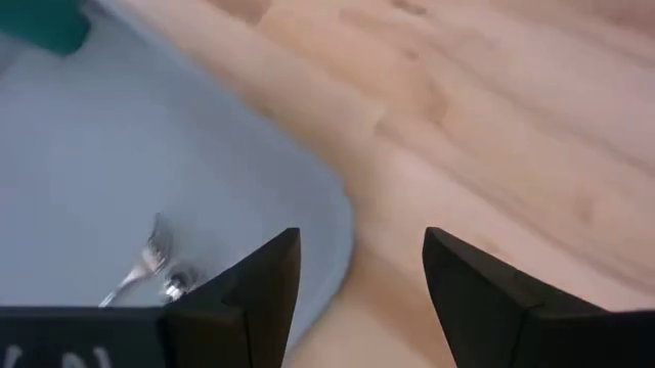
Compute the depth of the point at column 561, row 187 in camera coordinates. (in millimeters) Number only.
221

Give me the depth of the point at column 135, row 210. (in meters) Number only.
0.305

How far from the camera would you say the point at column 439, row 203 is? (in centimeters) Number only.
23.9

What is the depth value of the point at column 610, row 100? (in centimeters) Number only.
22.4

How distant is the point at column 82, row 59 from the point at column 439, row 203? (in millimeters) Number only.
410

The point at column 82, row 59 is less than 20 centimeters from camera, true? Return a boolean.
False

